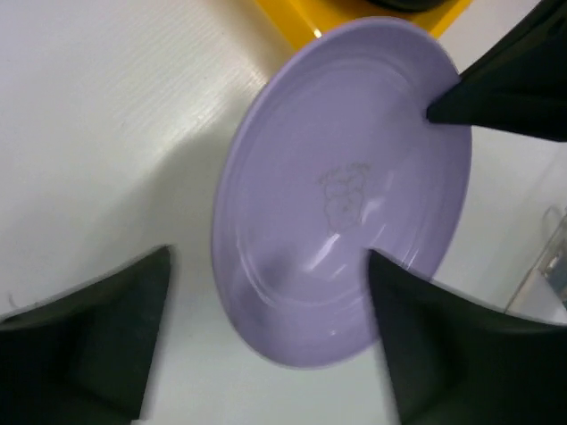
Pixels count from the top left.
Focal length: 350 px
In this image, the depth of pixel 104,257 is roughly 11.8 in.
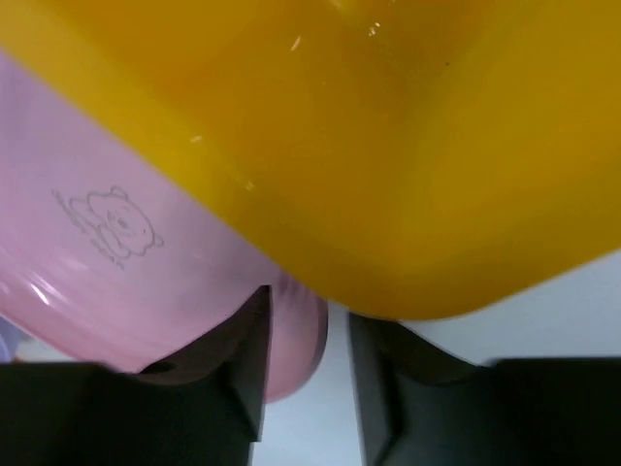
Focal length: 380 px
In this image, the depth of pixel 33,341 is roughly 10.9 in.
